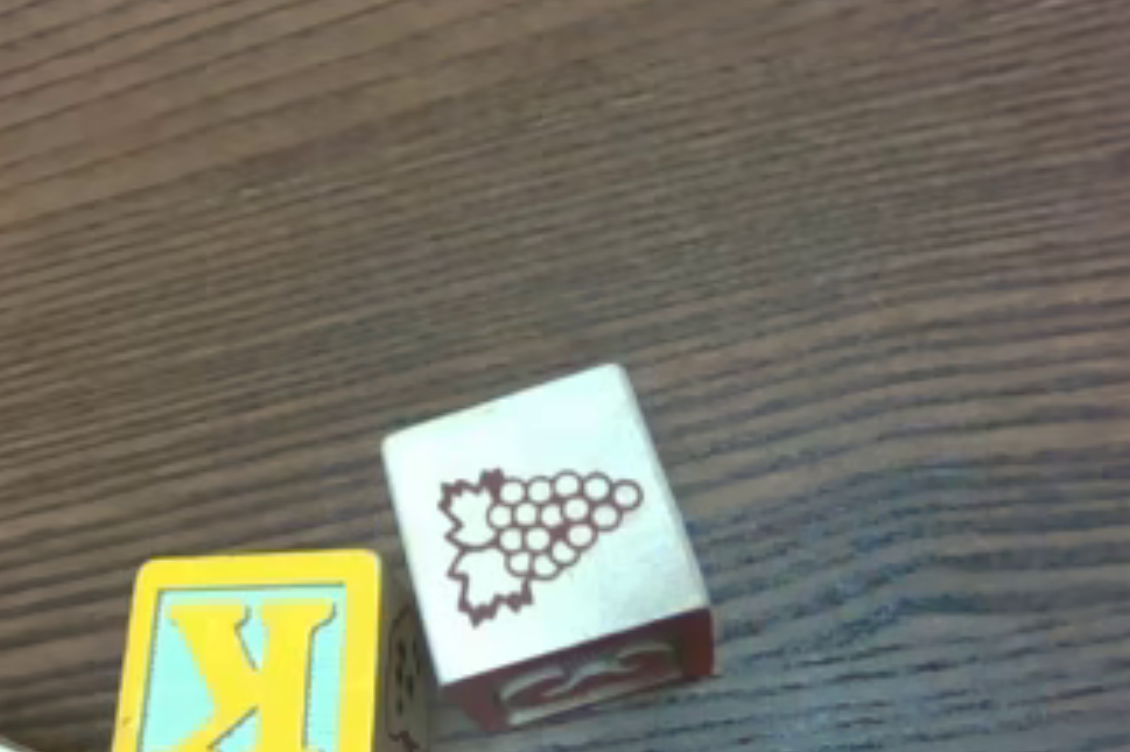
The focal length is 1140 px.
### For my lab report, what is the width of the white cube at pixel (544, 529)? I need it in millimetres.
It's about 29 mm across.

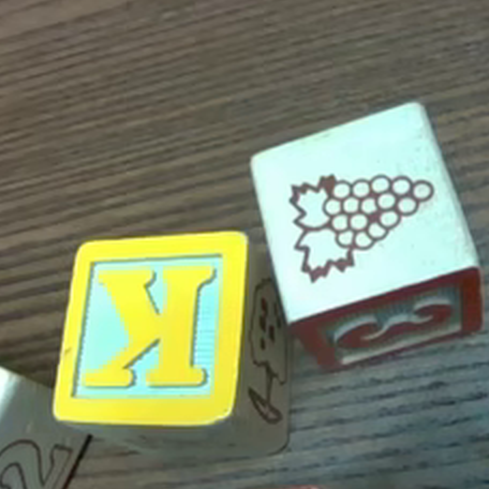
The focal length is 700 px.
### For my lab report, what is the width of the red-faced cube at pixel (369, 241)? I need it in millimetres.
It's about 29 mm across.

